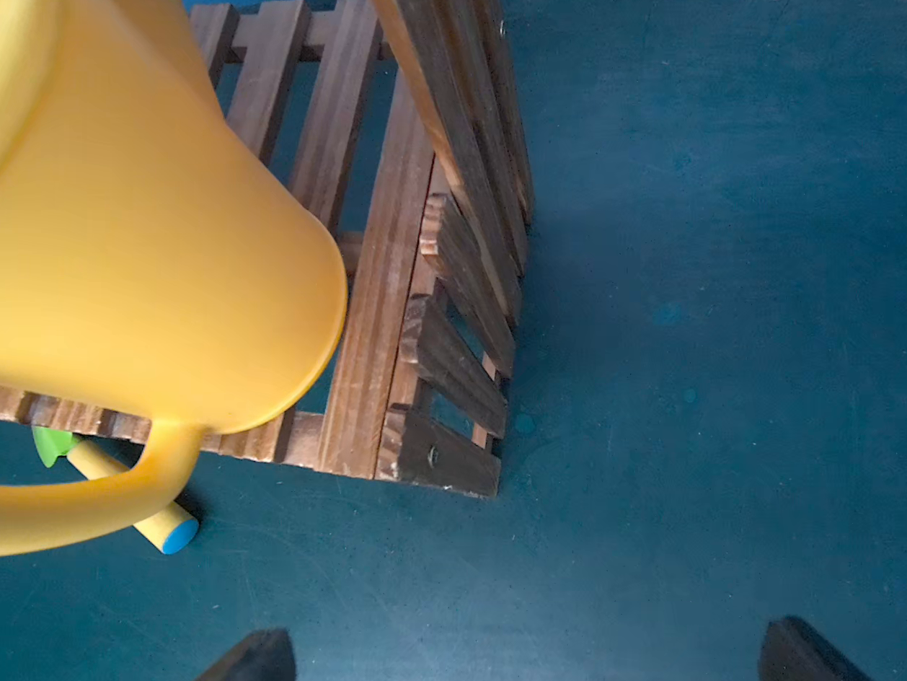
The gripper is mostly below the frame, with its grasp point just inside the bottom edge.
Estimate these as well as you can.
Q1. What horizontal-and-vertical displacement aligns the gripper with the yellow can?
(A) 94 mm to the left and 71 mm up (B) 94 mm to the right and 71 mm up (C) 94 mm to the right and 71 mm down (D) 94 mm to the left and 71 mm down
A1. A

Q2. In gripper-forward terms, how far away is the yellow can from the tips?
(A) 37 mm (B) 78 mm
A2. A

